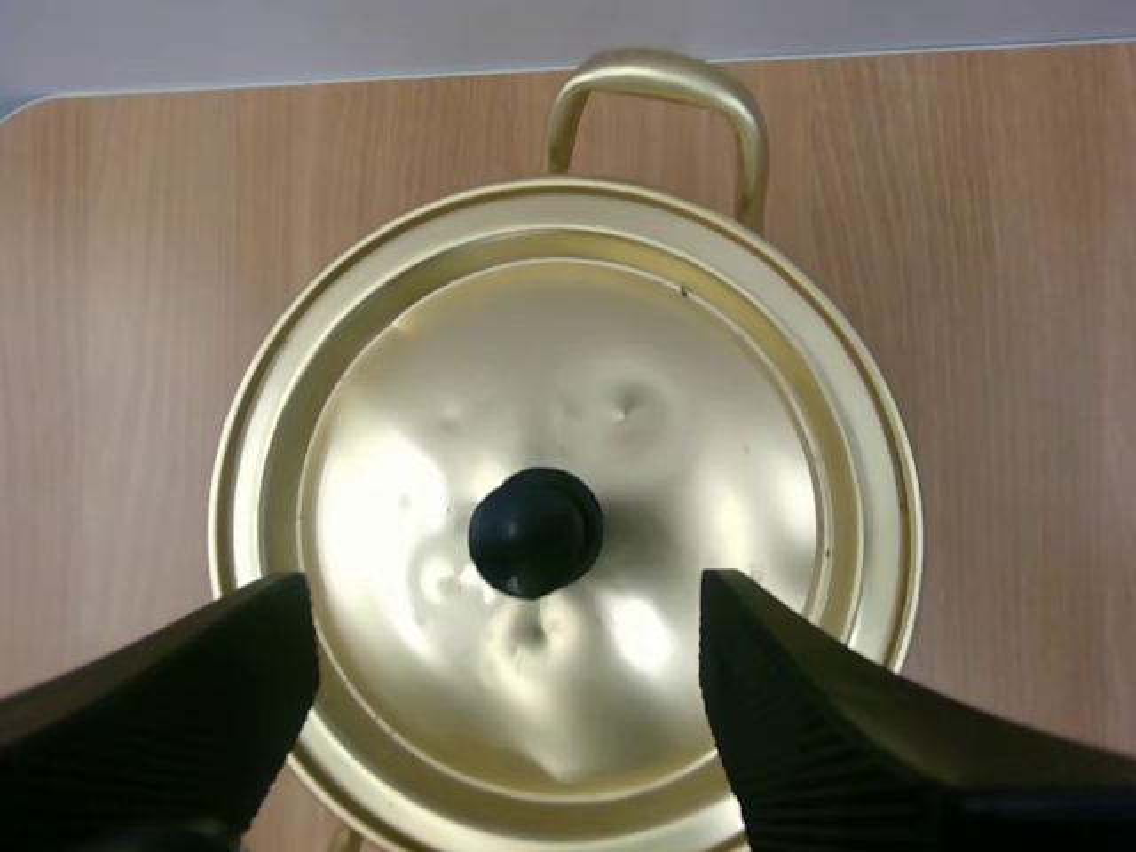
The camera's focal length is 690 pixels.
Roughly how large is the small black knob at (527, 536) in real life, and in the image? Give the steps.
True size ~ 3.0 cm
Opposite edges: (474, 563), (596, 502)
Apparent size = sqrt((596 - 474)**2 + (563 - 502)**2) = 136 px
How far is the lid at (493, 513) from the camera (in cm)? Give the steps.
True size ~ 16.9 cm
Opposite edges: (211, 516), (918, 510)
Apparent size = sqrt((918 - 211)**2 + (516 - 510)**2) = 707 px
Distance from the camera = focal length * true size / apparent size = 690 * 16.9 / 707 = 16.5 cm
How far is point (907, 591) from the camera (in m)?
0.152
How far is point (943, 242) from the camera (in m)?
0.221
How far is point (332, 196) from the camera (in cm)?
25.1
